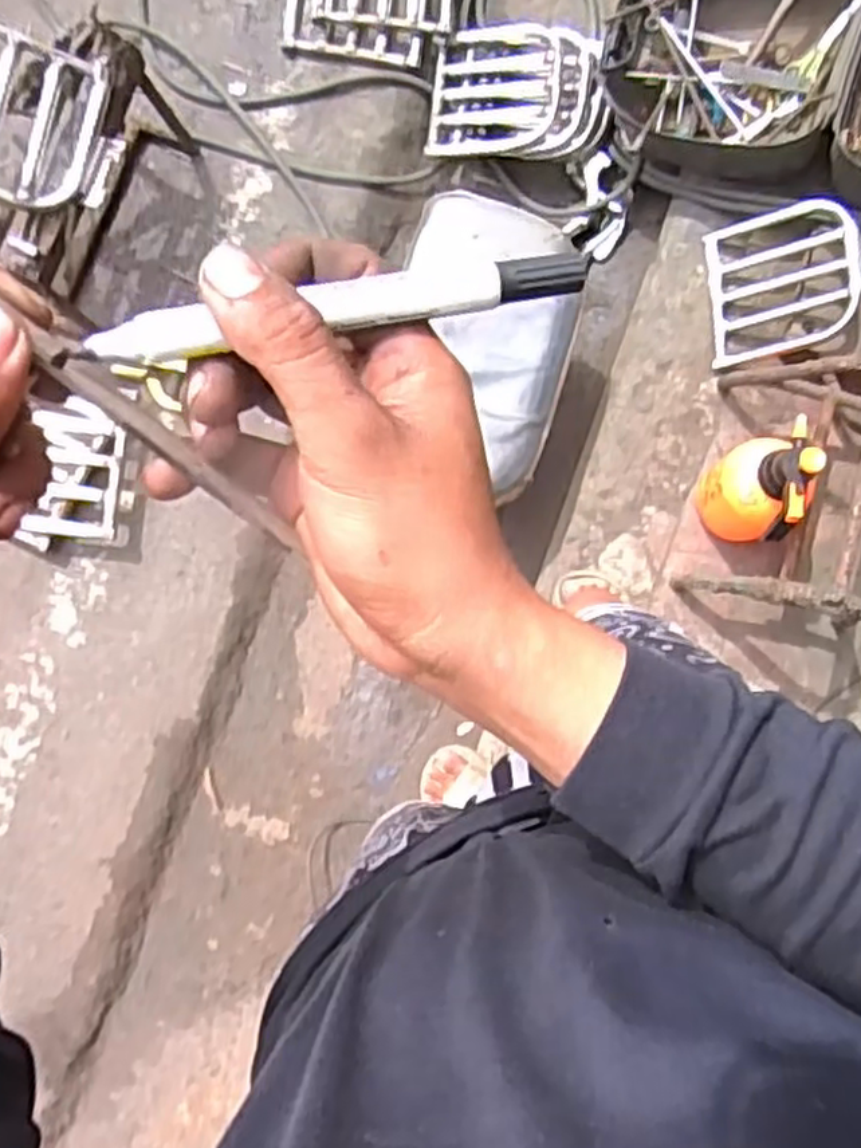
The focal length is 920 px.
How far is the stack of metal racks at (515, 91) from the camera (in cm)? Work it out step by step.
Edge pixels: (430, 91), (604, 91)
Real span ≈ 31.4 cm
Span in the image = 604 − 430 = 174 px
Distance from the camera = focal length × real span / span in the image = 920 × 31.4 / 174 = 166.0 cm
